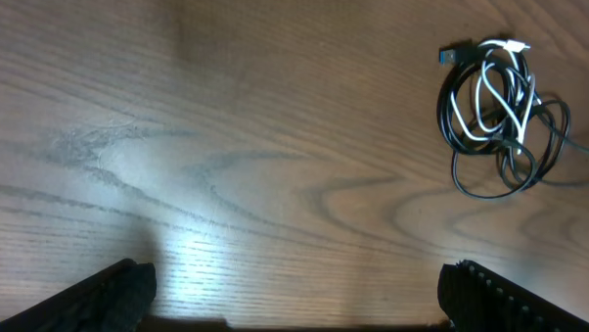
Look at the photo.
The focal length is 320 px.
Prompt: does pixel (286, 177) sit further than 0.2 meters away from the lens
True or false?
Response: True.

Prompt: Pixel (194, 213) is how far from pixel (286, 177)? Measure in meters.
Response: Approx. 0.087 meters.

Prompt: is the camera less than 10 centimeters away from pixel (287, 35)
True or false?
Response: False.

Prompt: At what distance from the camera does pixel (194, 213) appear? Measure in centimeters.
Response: Approx. 28.0 centimeters.

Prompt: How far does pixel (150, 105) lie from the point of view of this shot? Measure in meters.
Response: Approx. 0.242 meters.

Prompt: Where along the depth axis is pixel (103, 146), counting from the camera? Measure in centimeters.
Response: Approx. 24.0 centimeters.

